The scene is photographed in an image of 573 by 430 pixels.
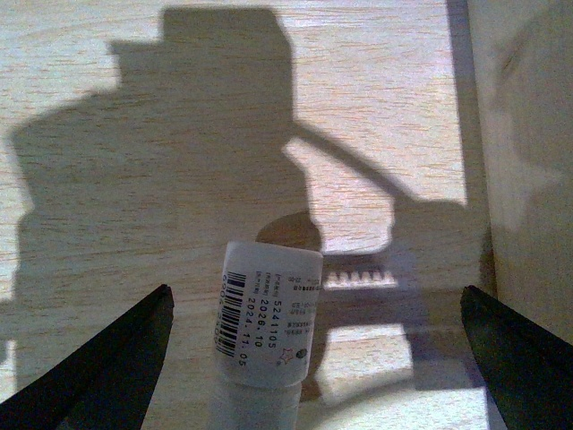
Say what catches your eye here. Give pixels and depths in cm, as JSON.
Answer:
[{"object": "medicine bottle", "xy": [266, 313], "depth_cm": 9.6}]

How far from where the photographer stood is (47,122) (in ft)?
0.42

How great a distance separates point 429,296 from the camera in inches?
5.00

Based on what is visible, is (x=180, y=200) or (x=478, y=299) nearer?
(x=478, y=299)

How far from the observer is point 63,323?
0.12m

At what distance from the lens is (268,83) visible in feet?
0.43

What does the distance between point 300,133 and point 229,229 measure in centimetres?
4.3

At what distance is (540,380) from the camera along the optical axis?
7.5 centimetres

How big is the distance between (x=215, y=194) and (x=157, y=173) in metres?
0.02

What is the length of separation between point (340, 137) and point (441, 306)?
7.1 centimetres

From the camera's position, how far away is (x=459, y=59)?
13.6cm

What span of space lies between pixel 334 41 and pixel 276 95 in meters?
0.03

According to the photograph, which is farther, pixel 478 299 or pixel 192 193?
pixel 192 193

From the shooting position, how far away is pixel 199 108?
13.0cm

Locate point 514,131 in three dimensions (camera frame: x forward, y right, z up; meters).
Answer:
(0.116, 0.075, 0.029)

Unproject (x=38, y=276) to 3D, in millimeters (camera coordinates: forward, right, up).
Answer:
(123, -86, -20)

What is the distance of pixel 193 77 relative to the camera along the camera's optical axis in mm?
131
